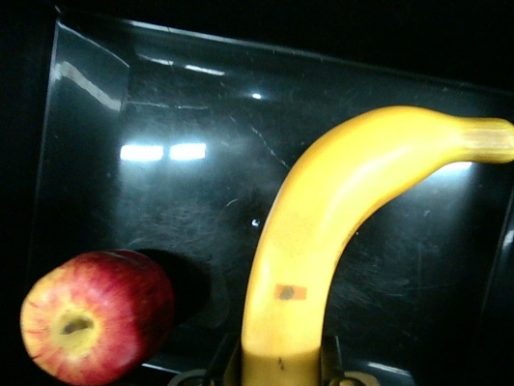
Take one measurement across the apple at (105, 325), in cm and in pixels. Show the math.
True size ~ 6.3 cm
Opposite edges: (64, 263), (133, 367)
Size in the image = sqrt((133 - 64)**2 + (367 - 263)**2) = 125 px
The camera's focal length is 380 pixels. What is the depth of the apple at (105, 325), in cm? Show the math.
Distance = focal length * true size / size in the image = 380 * 6.3 / 125 = 19.2 cm
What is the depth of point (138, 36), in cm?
23.0
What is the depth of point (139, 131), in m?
0.236
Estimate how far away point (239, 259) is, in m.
0.240
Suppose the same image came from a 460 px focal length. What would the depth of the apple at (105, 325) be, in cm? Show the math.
Distance = focal length * true size / size in the image = 460 * 6.3 / 125 = 23.2 cm
